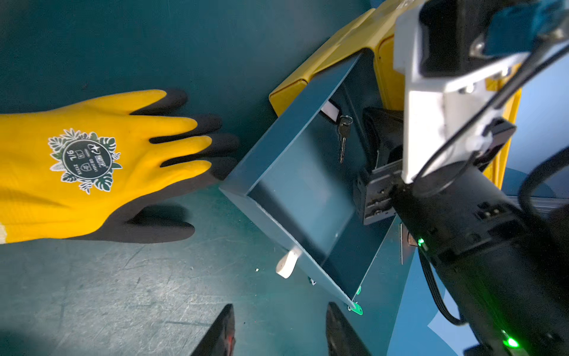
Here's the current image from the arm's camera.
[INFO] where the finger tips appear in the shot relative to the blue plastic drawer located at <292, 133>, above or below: below
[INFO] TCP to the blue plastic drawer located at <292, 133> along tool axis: 8.6 cm
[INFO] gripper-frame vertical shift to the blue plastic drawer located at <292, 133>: up by 5.6 cm
